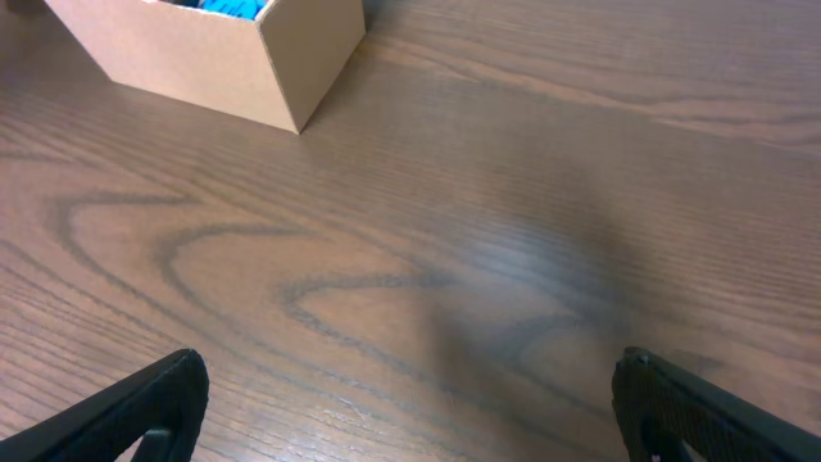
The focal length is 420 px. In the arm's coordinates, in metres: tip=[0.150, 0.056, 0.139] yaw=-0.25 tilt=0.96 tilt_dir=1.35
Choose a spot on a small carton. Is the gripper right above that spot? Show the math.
Small carton: at (249, 68)
Spot straight below the gripper: (418, 434)
Gap right in the picture ≈ -0.113 m
Gap up in the picture ≈ 0.220 m
Picture right, in the arm's axes = (cos(yaw), sin(yaw)) = (cos(-0.25), sin(-0.25)) = (0.969, -0.247)
Picture up, in the arm's axes = (-sin(yaw), cos(yaw)) = (0.247, 0.969)
Move = gap right × picture right + gap up × picture up = -0.113 × (0.969, -0.247) + 0.220 × (0.247, 0.969) = (-0.055, 0.241) m
New position = tip + move = (0.150, 0.056) + (-0.055, 0.241) = (0.095, 0.297) m
Length of the move = √((-0.055)² + 0.241²) = 0.247 m
Lined up (within 0.02 m)? 0.247 ≥ 0.02, so no
